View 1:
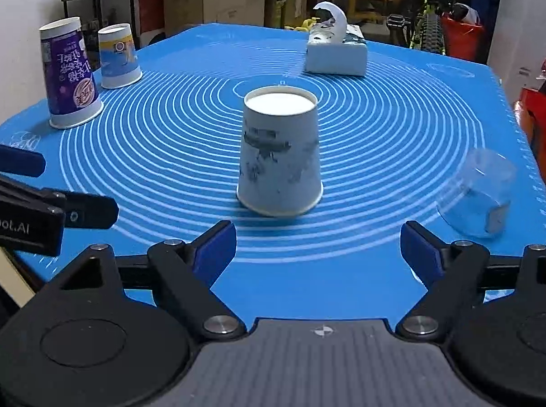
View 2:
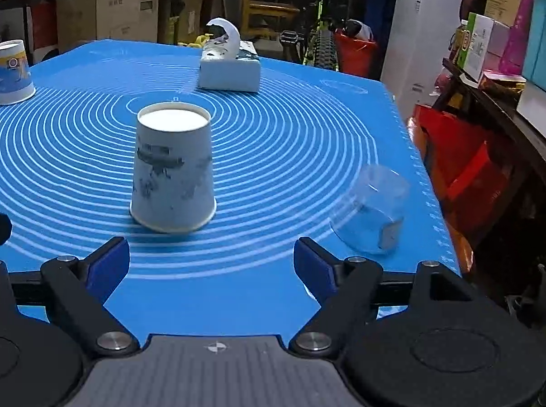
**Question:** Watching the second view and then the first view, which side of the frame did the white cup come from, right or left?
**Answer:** left

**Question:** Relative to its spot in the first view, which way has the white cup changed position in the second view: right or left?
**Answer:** left

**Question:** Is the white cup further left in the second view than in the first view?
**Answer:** yes

